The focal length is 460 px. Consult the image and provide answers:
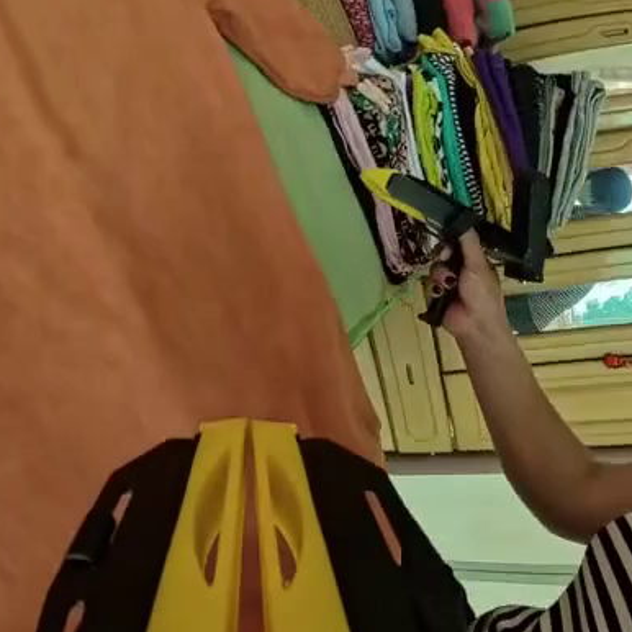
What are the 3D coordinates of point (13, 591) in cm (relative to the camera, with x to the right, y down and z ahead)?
(-16.7, 14.4, 18.5)

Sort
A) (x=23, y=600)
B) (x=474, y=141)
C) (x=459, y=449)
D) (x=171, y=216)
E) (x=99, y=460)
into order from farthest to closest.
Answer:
(x=459, y=449) → (x=474, y=141) → (x=171, y=216) → (x=99, y=460) → (x=23, y=600)

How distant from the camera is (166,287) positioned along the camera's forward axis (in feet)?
1.202

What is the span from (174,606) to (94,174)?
13.69 inches

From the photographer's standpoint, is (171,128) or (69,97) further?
(171,128)

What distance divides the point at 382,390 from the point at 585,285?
93.6cm

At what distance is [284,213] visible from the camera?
573mm

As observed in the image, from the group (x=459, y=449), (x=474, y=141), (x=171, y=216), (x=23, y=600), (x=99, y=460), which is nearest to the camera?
(x=23, y=600)

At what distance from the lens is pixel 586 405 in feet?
5.362

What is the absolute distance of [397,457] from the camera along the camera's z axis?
203.2cm

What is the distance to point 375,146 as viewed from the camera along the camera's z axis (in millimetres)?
821

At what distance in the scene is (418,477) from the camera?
6.271ft

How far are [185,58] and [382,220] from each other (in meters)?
0.465

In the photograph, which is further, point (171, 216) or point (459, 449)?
point (459, 449)

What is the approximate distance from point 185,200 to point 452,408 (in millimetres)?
1663

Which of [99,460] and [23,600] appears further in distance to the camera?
[99,460]

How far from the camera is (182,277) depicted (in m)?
0.388

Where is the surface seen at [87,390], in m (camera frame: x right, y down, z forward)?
(-0.149, 0.044, 0.275)

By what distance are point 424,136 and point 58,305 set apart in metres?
0.713

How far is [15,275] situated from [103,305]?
6.7cm

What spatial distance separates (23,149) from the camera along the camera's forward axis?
284mm

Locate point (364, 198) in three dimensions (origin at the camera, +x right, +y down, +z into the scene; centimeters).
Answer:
(8.9, -21.3, 84.2)

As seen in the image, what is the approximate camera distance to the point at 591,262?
4.992 ft
